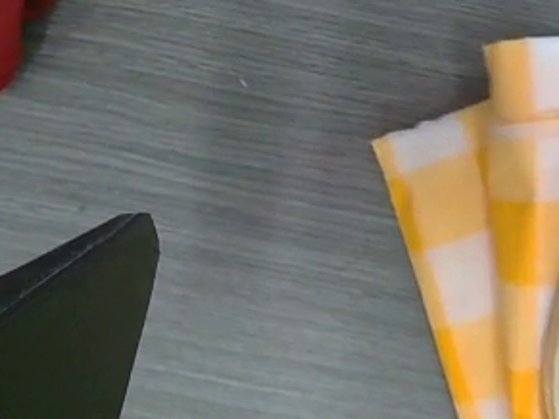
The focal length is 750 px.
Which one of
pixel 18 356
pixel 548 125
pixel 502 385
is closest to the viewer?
pixel 18 356

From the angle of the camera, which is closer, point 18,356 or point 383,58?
point 18,356

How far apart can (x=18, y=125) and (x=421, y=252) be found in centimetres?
14.9

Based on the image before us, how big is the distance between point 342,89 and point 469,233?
0.07 metres

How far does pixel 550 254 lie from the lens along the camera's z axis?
0.22 m

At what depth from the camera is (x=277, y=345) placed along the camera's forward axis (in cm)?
27.2

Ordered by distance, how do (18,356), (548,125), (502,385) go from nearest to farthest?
(18,356), (548,125), (502,385)

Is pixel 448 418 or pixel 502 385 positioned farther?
pixel 448 418

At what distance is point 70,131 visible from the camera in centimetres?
27.6

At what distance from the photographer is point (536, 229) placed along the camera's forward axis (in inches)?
8.72

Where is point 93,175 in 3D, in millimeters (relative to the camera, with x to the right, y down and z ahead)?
(-65, -12, 276)

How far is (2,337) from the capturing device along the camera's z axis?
9.7cm

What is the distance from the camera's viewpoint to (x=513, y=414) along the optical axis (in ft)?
0.76

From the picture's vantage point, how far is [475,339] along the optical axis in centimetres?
24.3

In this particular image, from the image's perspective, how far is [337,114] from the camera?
26.2cm

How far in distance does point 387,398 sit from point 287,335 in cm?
4.2

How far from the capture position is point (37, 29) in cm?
27.4

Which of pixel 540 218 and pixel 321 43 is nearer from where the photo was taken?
pixel 540 218

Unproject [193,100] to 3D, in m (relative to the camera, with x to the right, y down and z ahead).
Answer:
(-0.030, -0.038, 0.269)

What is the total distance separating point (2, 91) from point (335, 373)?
0.506 feet

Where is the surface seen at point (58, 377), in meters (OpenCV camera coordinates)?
(-0.031, 0.024, 0.114)

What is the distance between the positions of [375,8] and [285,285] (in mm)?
102
